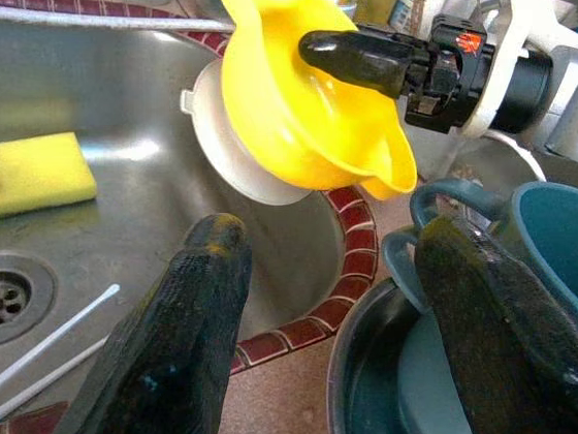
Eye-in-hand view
pixel x=255, y=86 depth estimate - 18.6 cm
measured depth of pixel x=333, y=304 - 20.4 cm
farther object (pixel x=477, y=331 | pixel x=386, y=49) - pixel x=386, y=49
camera-to-pixel x=485, y=89 distance - 21.4 cm
